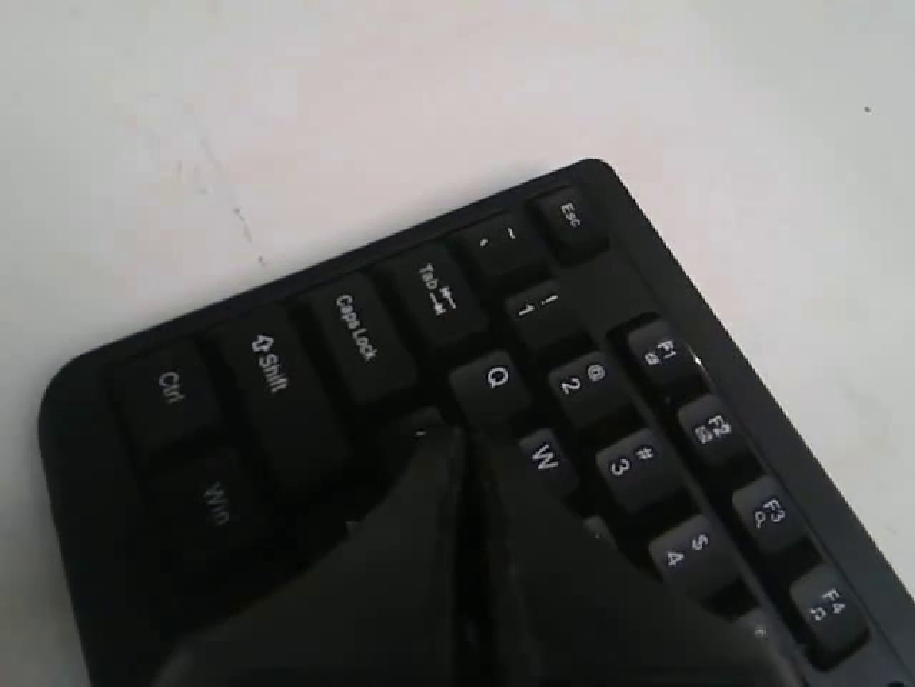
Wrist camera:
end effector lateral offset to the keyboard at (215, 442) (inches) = 1.9 to the left
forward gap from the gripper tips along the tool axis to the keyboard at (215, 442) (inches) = 0.7
